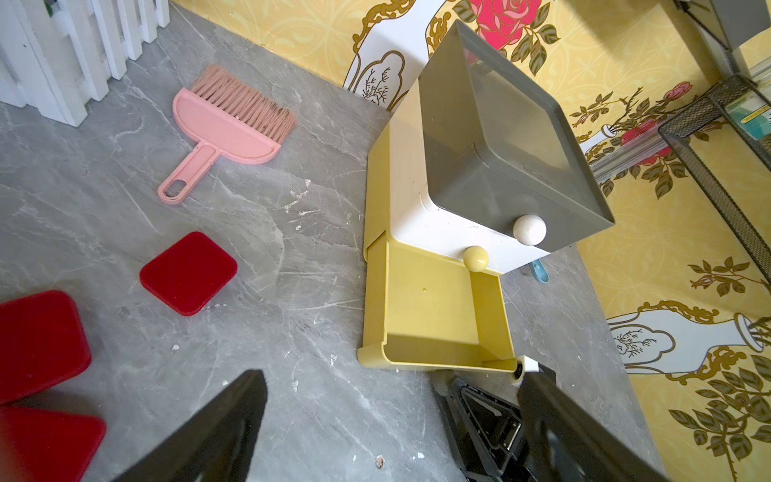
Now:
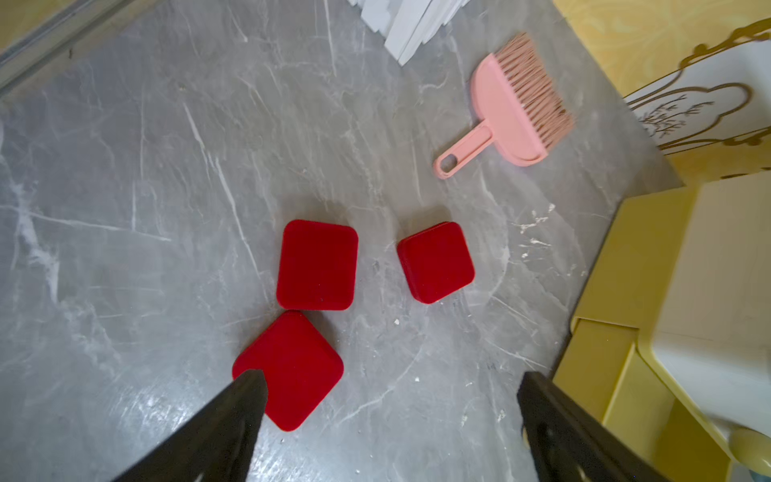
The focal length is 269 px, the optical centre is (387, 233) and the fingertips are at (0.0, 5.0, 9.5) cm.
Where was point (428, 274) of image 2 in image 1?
[182, 288]
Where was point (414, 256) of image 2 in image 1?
[156, 280]
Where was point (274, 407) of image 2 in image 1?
out of view
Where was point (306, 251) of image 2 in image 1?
out of view
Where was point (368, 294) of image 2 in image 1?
[125, 341]
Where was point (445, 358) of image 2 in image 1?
[250, 348]
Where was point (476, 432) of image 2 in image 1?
[313, 387]
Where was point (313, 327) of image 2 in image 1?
[46, 411]
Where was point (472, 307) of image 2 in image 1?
[262, 291]
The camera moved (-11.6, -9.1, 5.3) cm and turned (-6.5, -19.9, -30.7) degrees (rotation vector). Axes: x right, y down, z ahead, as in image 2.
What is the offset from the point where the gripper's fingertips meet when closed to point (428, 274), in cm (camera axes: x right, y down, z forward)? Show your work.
Match in image 1: (182, 288)
Lens distortion: small
Corrected for the turn = (182, 288) rotated by (6.5, 19.9, 30.7) degrees = (307, 180)
Parallax in x = 307 − 428 = -121 px
Pixels from centre = 307 − 387 = -80 px
Depth = (focal length × move right − pixels from centre × move ahead) ÷ parallax = (269 × (-11.6) − (-80) × 5.3) ÷ (-121) = (-3120.4 − (-424)) ÷ (-121) = -2696.4 ÷ (-121) = 22.3 cm
Right of the camera ≈ 3.3 cm
Down from the camera ≈ 3.2 cm
Offset = (right, down, depth) − fingertips = (3.3, 3.2, 22.3) − (0.0, 5.0, 9.5) = (3.3, -1.8, 12.8) cm
Between the fingers? no
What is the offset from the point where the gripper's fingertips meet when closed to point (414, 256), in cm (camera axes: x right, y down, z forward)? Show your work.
Match in image 1: (156, 280)
Lens distortion: small
Corrected for the turn = (156, 280) rotated by (6.5, 19.9, 30.7) degrees = (294, 164)
Parallax in x = 294 − 414 = -120 px
Pixels from centre = 294 − 387 = -93 px
Depth = (focal length × move right − pixels from centre × move ahead) ÷ parallax = (269 × (-11.6) − (-93) × 5.3) ÷ (-120) = (-3120.4 − (-492.9)) ÷ (-120) = -2627.5 ÷ (-120) = 21.9 cm
Right of the camera ≈ 2.1 cm
Down from the camera ≈ 1.7 cm
Offset = (right, down, depth) − fingertips = (2.1, 1.7, 21.9) − (0.0, 5.0, 9.5) = (2.1, -3.3, 12.4) cm
Between the fingers? no
